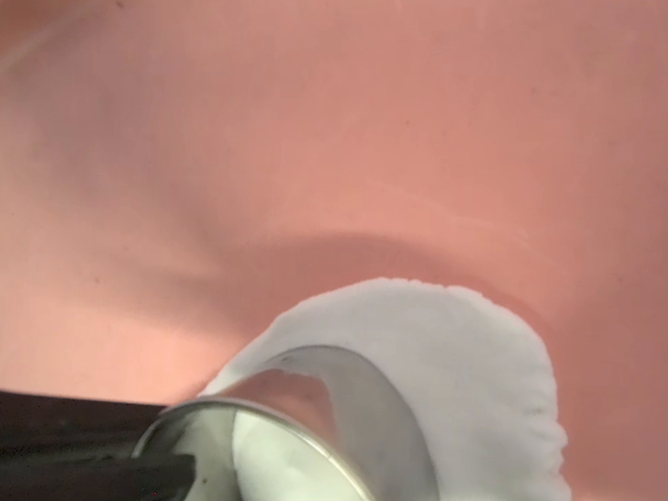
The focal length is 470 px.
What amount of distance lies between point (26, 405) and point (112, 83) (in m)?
0.102

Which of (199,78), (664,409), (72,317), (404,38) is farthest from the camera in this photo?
(72,317)

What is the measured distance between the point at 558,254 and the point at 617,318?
19 mm

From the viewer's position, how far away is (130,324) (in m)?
0.163

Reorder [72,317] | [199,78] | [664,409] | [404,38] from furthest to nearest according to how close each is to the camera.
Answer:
[72,317]
[199,78]
[404,38]
[664,409]

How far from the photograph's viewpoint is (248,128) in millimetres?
140

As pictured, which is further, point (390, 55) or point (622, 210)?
point (390, 55)

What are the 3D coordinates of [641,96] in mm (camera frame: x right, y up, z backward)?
(67, 31, -99)

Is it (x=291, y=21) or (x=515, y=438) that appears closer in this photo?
(x=515, y=438)

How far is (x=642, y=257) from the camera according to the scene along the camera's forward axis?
0.099 metres

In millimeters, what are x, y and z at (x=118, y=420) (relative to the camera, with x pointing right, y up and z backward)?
(-49, -37, -110)

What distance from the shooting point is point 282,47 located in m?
0.134

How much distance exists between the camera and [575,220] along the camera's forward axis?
10.5 centimetres

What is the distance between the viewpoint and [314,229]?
0.434 ft

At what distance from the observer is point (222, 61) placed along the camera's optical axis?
143mm

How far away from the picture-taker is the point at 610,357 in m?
0.103

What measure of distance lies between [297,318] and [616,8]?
104 millimetres

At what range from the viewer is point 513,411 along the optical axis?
0.110 m

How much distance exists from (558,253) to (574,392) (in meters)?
0.032

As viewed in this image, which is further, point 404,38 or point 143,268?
point 143,268

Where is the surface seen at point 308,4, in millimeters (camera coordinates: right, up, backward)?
(-6, 60, -131)

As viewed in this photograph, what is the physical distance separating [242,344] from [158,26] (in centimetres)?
9.3

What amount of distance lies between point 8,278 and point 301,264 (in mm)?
126
